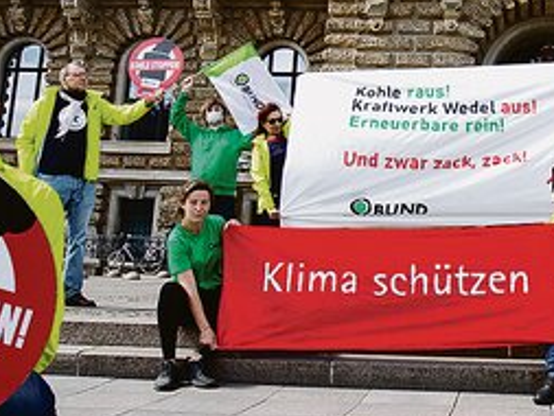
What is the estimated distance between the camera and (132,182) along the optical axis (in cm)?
1835

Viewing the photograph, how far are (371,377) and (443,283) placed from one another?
2.99 ft

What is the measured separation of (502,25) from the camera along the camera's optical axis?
13.4 metres

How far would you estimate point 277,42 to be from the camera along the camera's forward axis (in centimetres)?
1779

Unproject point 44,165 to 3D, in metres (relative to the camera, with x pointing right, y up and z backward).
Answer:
(-1.93, 0.38, -7.24)

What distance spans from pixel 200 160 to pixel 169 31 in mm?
11854

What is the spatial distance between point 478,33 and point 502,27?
805mm

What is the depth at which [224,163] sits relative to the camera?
7.39 meters

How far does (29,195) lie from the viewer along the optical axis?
7.03 feet

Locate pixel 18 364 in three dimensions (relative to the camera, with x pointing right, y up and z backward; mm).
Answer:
(-582, -387, -1953)

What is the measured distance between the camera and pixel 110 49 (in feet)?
62.5

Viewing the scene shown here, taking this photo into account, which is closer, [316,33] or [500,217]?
[500,217]

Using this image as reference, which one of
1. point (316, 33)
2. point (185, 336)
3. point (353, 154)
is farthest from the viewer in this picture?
point (316, 33)

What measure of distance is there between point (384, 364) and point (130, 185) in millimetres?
13850

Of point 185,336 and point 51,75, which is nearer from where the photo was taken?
point 185,336

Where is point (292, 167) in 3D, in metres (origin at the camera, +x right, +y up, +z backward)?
(0.27, 0.43, -7.70)

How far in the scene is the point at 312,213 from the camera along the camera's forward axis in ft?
24.8

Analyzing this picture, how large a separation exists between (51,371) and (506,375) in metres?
3.65

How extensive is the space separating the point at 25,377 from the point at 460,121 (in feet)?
20.1

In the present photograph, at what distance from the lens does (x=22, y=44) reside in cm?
2028

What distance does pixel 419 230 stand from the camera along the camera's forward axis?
18.0ft

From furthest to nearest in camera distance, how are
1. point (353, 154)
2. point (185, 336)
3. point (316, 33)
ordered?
point (316, 33) > point (353, 154) > point (185, 336)
